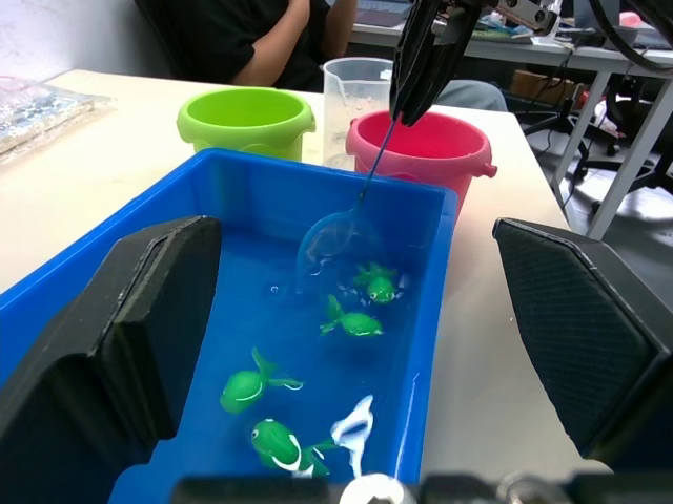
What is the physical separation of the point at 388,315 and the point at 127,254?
0.203 metres

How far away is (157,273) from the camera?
64 mm

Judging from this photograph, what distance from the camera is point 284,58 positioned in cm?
100.4

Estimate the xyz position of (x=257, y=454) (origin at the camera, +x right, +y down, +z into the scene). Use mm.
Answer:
(-32, 89, 175)

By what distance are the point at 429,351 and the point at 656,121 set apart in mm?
1455

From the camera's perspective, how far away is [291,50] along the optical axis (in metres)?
1.022

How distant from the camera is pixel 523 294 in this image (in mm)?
87

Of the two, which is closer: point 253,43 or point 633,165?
point 253,43

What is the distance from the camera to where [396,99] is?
0.841ft

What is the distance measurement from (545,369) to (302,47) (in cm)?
117.7

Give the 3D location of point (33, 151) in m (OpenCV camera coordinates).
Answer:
(-0.345, -0.110, 0.471)

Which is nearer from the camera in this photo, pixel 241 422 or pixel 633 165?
pixel 241 422

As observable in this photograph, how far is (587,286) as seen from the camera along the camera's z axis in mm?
65

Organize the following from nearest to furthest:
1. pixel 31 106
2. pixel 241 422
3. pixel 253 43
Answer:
pixel 241 422 → pixel 31 106 → pixel 253 43

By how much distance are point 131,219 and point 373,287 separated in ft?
0.498

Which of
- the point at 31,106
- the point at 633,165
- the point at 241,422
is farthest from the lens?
the point at 633,165

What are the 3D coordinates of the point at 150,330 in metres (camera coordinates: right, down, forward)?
(-0.026, 0.012, 0.059)

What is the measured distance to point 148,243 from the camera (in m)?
0.070

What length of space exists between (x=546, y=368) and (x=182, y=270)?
0.069 meters

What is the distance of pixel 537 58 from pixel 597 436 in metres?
1.264

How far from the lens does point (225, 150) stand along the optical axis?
12.26 inches

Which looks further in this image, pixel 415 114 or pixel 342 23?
pixel 342 23

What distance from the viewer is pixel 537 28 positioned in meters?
0.232
